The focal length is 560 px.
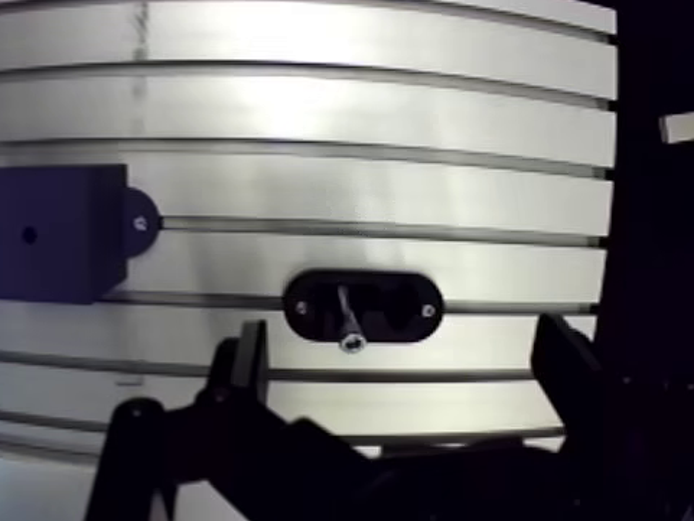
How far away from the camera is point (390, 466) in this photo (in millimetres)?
98

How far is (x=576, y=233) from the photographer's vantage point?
14.56 inches

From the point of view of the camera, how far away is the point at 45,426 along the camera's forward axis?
0.356 meters

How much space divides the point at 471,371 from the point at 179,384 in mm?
205

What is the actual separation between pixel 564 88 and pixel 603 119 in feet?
0.123

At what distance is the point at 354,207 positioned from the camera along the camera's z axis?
350mm

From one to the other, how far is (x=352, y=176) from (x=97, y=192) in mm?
156

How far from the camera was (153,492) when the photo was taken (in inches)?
3.57

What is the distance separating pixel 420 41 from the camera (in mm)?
336

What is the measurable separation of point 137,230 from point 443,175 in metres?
0.198

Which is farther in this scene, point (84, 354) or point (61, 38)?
point (84, 354)

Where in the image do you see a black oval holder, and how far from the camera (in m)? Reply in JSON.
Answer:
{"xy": [400, 308], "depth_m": 0.335}

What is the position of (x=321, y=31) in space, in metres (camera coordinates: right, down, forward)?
(-0.015, -0.144, 0.328)

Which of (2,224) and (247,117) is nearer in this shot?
(2,224)

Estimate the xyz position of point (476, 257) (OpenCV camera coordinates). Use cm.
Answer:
(8.7, -0.2, 36.6)

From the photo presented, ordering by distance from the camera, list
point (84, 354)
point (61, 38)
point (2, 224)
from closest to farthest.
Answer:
point (2, 224)
point (61, 38)
point (84, 354)

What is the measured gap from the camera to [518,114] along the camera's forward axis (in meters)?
0.351

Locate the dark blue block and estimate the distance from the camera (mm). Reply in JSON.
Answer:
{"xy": [44, 233], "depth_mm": 263}

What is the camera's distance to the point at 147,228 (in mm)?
330
